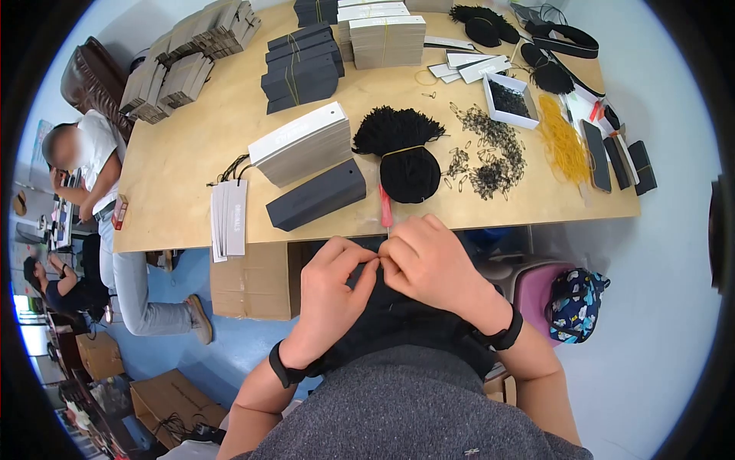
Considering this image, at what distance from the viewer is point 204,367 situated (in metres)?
1.009

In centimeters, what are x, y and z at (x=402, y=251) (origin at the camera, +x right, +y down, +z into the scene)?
(3.4, 1.6, 24.0)

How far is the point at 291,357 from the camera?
242mm

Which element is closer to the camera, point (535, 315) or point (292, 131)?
point (292, 131)

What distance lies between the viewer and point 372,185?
1.111ft

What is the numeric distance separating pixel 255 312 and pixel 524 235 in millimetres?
1191

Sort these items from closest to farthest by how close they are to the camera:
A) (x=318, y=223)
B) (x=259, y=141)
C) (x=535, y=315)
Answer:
(x=259, y=141)
(x=318, y=223)
(x=535, y=315)

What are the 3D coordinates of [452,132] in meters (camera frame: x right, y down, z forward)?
(0.136, -0.168, 0.342)

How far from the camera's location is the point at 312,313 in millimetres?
233

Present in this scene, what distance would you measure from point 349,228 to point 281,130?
16.2cm

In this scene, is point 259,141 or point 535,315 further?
point 535,315

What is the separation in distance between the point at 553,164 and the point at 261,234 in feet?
1.730

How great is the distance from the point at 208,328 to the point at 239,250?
3.674ft

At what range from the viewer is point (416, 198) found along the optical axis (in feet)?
0.965

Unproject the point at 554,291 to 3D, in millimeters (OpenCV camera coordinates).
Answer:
(548, 164, 521)

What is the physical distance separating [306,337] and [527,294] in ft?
2.028

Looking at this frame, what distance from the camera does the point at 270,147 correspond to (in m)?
0.252

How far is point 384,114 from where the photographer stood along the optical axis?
1.036 ft

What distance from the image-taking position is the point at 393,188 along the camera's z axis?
0.303m

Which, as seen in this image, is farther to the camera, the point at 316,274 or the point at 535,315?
the point at 535,315

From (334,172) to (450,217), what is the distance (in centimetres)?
17.3

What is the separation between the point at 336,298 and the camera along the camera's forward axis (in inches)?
9.11

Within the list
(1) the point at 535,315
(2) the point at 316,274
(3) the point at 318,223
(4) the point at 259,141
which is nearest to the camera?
(2) the point at 316,274
